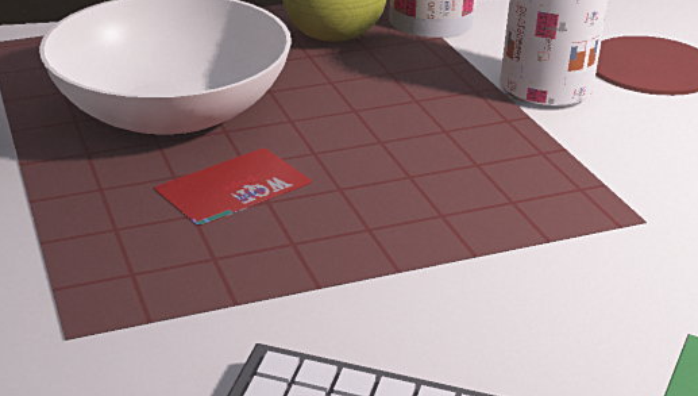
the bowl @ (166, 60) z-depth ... 0.818 m
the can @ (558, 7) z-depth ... 0.750 m
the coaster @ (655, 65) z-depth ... 0.850 m
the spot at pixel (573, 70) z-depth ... 0.776 m
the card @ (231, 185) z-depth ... 0.689 m
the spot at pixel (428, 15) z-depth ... 0.882 m
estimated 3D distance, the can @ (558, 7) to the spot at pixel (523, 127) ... 0.083 m
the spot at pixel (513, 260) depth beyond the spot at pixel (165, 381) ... 0.099 m
